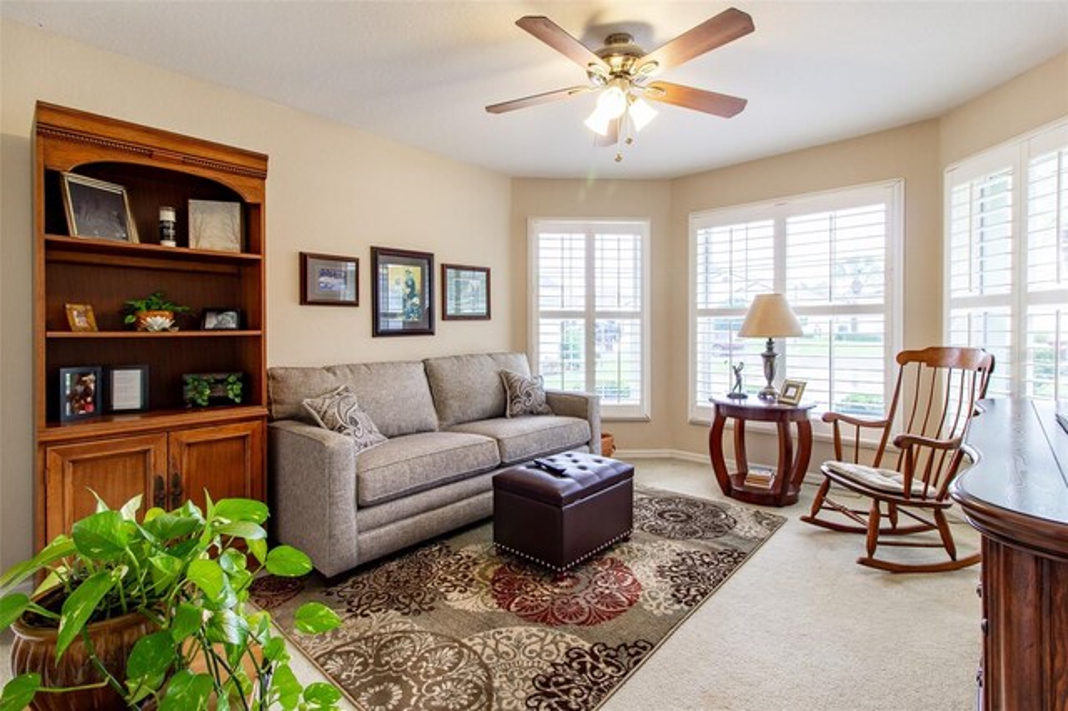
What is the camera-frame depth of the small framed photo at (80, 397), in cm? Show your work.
Opposite edges: (80, 366), (80, 419)
Actual size across the view ≈ 24.3 cm
Apparent size = 419 - 366 = 53 px
Focal length ≈ 510 px
Depth = focal length * actual size / apparent size = 510 * 24.3 / 53 = 233.8 cm
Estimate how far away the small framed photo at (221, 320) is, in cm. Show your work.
Opposite edges: (201, 319), (241, 319)
Actual size across the view ≈ 22.4 cm
Apparent size = 241 - 201 = 40 px
Depth = focal length * actual size / apparent size = 510 * 22.4 / 40 = 285.6 cm
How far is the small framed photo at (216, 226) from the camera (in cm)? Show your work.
Opposite edges: (187, 225), (243, 225)
Actual size across the view ≈ 30.2 cm
Apparent size = 243 - 187 = 56 px
Depth = focal length * actual size / apparent size = 510 * 30.2 / 56 = 275.0 cm
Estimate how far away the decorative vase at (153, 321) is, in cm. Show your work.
Opposite edges: (136, 321), (175, 321)
Actual size across the view ≈ 19.5 cm
Apparent size = 175 - 136 = 39 px
Depth = focal length * actual size / apparent size = 510 * 19.5 / 39 = 255.0 cm
